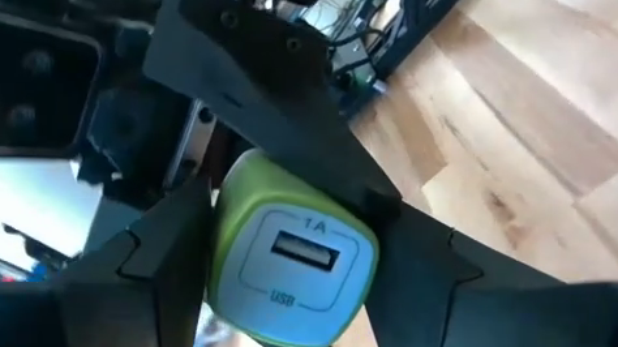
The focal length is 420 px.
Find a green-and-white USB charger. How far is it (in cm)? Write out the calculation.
Pixel: (292, 264)
Edge pixels: (217, 219), (357, 312)
Size in pixels = sqrt((357 - 217)^2 + (312 - 219)^2) = 168 px
Physical size: about 3.1 cm
Distance from the camera = focal length * physical size / size in pixels = 420 * 3.1 / 168 = 7.8 cm
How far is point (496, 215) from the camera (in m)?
0.30
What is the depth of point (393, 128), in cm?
47.4
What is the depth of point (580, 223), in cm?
24.6
